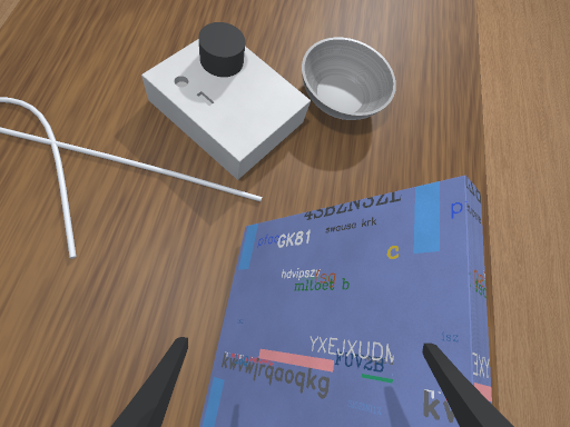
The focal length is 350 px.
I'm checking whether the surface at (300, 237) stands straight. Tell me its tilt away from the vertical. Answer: 35°
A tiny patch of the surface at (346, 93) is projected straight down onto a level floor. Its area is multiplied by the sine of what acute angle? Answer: 90°
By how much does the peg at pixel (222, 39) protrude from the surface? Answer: 2.5 centimeters
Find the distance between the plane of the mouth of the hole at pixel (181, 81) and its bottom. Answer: 0.8 centimeters
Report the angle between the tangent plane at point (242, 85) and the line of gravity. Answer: 90°
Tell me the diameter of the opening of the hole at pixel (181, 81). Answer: 1.3 centimeters
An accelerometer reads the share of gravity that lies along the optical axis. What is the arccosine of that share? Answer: 24°
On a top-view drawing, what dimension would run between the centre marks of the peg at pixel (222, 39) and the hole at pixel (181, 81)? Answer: 4.8 centimeters
